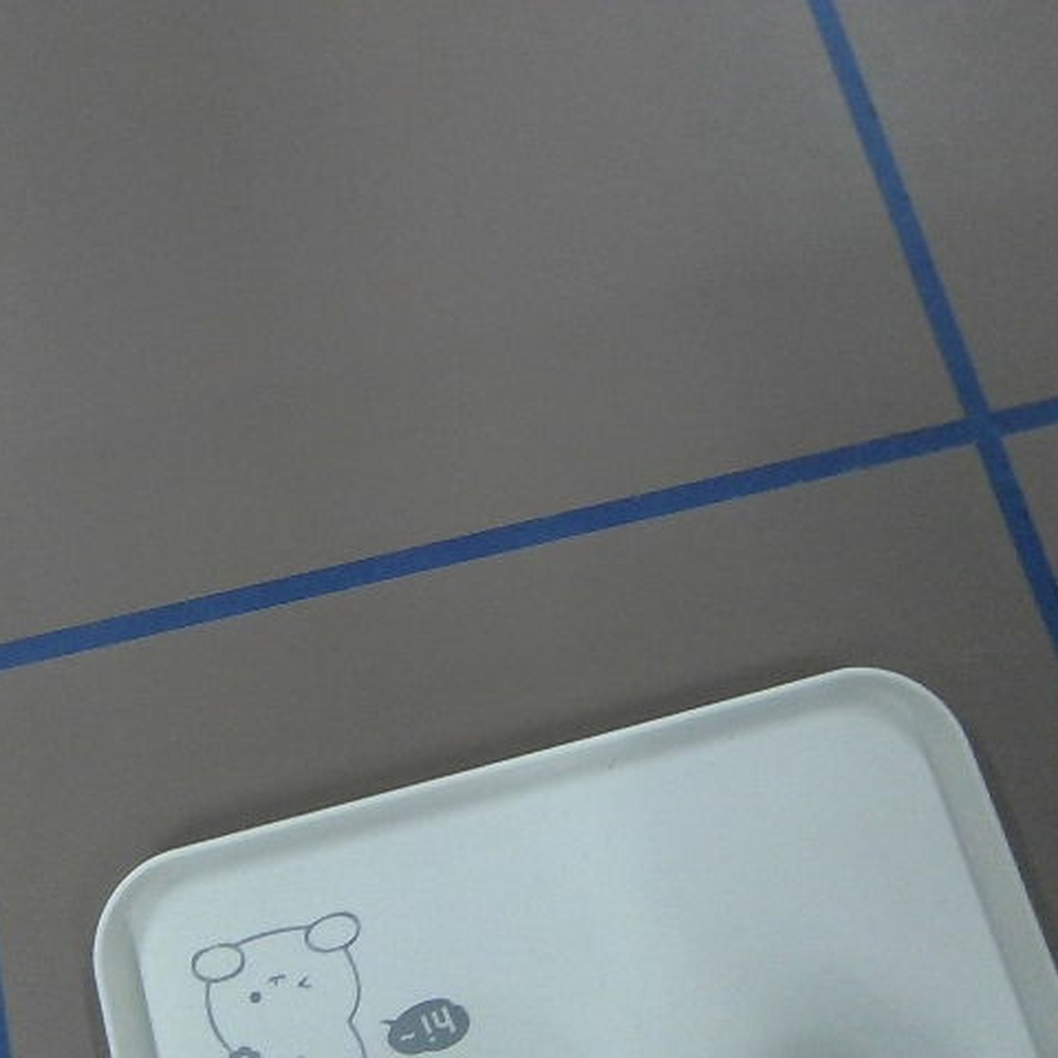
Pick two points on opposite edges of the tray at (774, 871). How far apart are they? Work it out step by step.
Real size: about 29.7 cm
Opposite edges: (144, 864), (1015, 864)
Apparent size = 1015 - 144 = 871 px
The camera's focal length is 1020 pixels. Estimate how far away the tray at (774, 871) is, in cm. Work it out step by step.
Depth = focal length * real size / apparent size = 1020 * 29.7 / 871 = 34.8 cm
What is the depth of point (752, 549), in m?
0.378
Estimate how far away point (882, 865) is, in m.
0.352
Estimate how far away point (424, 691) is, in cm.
37.5
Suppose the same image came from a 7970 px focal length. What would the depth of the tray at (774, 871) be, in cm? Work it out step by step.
Depth = focal length * real size / apparent size = 7970 * 29.7 / 871 = 271.8 cm
